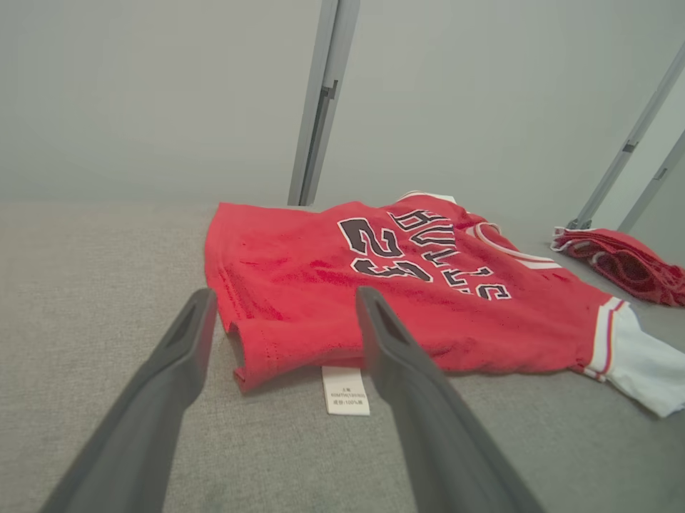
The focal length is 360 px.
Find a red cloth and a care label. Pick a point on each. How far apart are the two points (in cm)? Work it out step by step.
Red cloth: at (658, 282), depth ≈ 37.7 cm
Care label: at (344, 387), depth ≈ 21.2 cm
Gap in the image plane ≈ 37.9 cm
Depth gap = 37.7 − 21.2 = 16.5 cm
Total distance = √(gap in the image plane² + depth gap²) = √(37.9² + 16.5²) = 41.3 cm
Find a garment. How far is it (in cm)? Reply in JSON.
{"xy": [499, 312], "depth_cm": 29.1}
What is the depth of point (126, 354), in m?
0.21
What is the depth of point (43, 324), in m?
0.22
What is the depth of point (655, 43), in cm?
83.1
